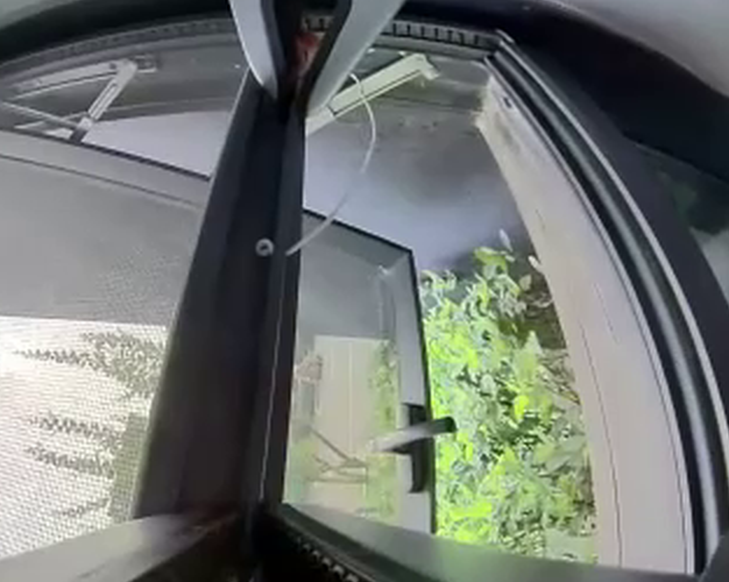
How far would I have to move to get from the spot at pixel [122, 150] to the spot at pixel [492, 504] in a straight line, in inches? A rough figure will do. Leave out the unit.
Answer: 30
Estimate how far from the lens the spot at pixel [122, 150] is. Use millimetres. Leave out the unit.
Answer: 419
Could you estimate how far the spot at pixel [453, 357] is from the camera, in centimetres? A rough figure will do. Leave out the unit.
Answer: 66
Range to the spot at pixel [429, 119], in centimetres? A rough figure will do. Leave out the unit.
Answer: 48
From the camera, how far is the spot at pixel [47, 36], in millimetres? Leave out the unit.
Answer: 269
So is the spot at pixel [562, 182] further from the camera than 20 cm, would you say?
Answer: Yes.
